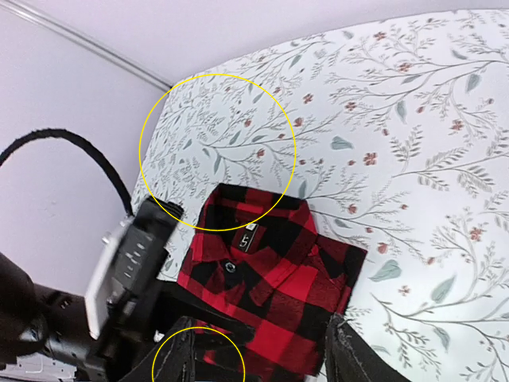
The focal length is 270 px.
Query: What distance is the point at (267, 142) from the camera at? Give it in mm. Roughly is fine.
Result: 403
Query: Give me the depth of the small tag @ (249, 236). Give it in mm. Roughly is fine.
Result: 353
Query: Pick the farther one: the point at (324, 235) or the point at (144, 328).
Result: point at (324, 235)
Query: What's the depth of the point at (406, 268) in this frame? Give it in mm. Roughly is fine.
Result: 227
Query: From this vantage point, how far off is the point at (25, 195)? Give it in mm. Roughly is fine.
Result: 515
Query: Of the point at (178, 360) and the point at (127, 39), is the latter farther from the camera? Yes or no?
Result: Yes
